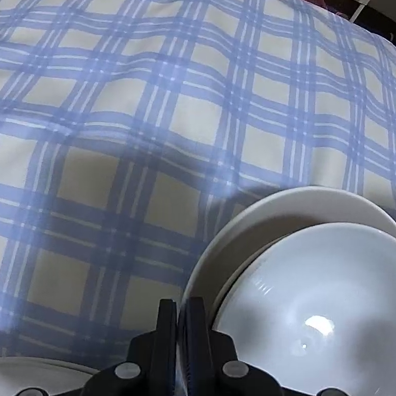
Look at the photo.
- the spot at (138, 76) vs the wider white bowl seen at (292, 208) farther: spot at (138, 76)
- depth to the blue checked cloth seen at (87, 126) (inches): 6.8
- camera distance the spot at (113, 187) minus the spot at (158, 347) (inches): 3.1
